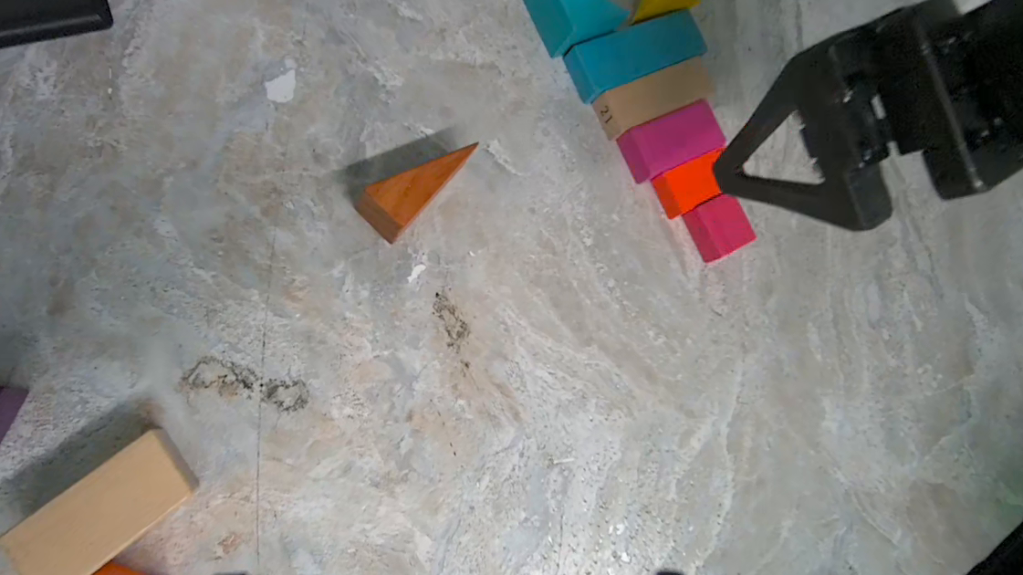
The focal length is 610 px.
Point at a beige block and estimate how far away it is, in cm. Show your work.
Position in the image: (97, 518)
Endpoints: (74, 485), (122, 549)
Apparent size = sqrt((122 - 74)**2 + (549 - 485)**2) = 80 px
True size ~ 2.8 cm
Depth = focal length * true size / apparent size = 610 * 2.8 / 80 = 21.4 cm
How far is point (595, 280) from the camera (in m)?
0.33
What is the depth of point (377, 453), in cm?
28.3
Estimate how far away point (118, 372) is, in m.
0.26
